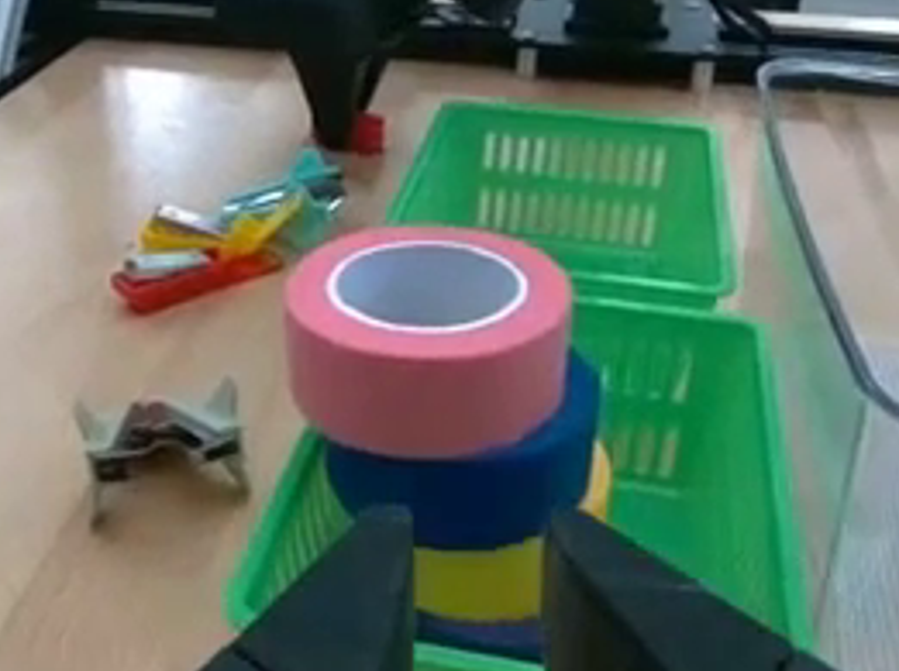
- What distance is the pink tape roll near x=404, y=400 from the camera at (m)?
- about 0.217 m
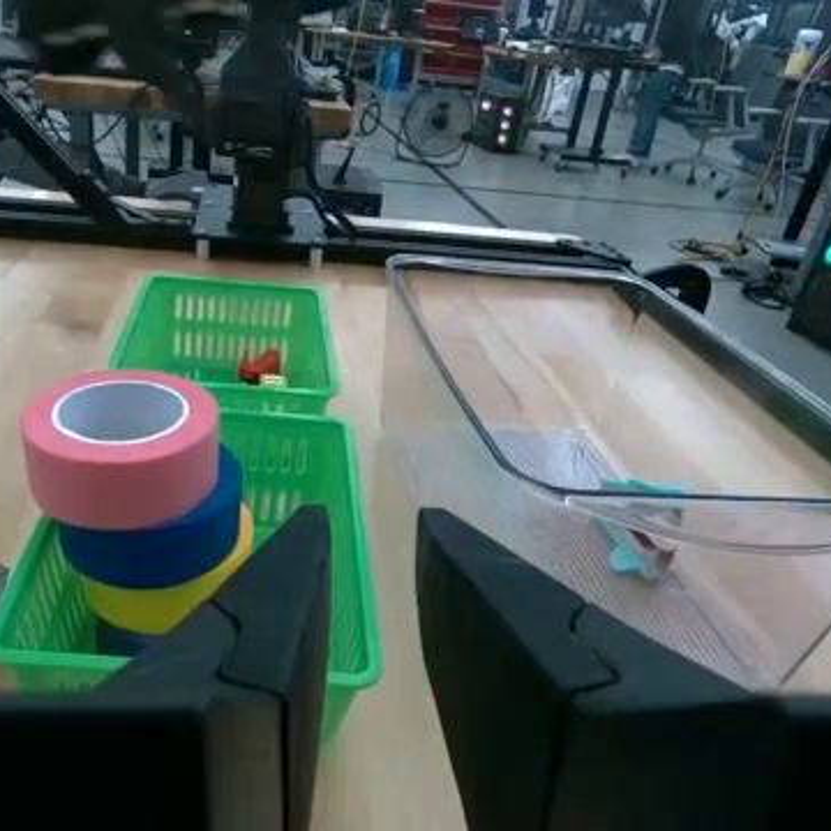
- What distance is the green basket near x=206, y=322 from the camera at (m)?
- about 0.484 m
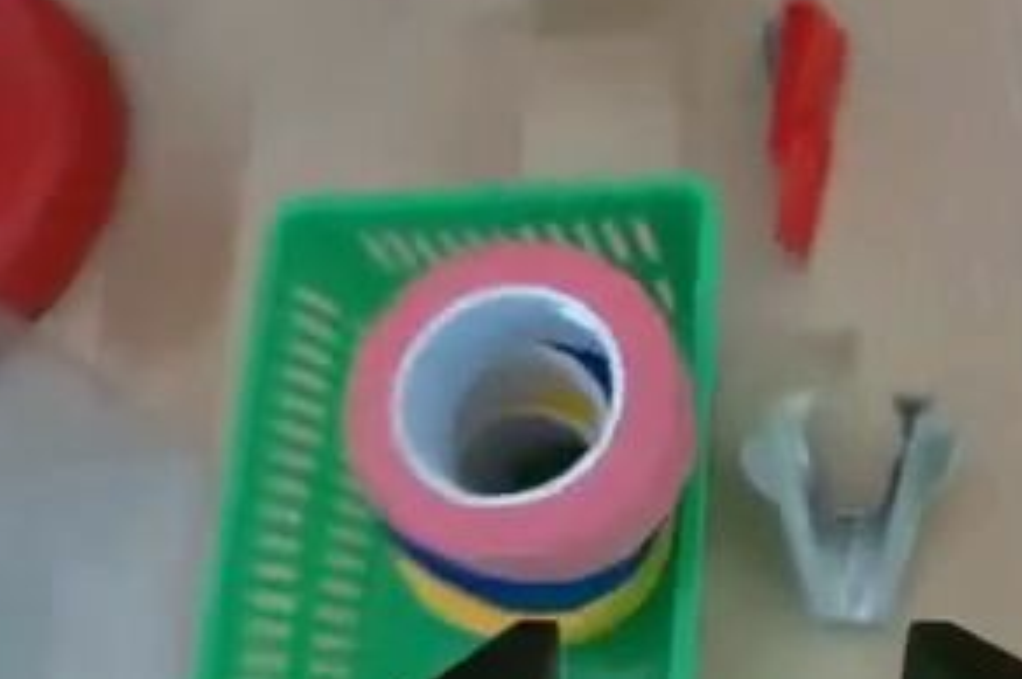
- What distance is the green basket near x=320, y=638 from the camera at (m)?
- about 0.288 m
